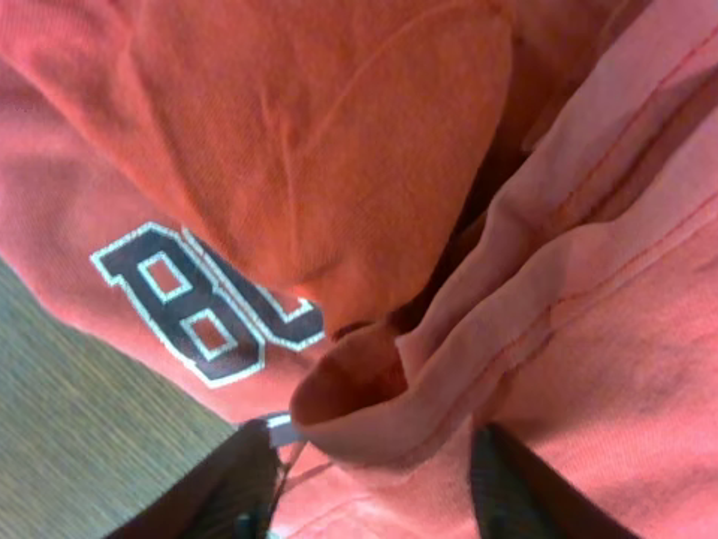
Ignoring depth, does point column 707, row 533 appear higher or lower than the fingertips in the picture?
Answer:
Lower
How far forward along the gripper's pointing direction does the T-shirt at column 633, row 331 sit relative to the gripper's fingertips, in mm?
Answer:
Roughly 10 millimeters
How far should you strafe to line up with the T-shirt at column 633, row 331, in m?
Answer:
Right by 0.052 meters
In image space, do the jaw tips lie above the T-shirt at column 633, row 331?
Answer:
No
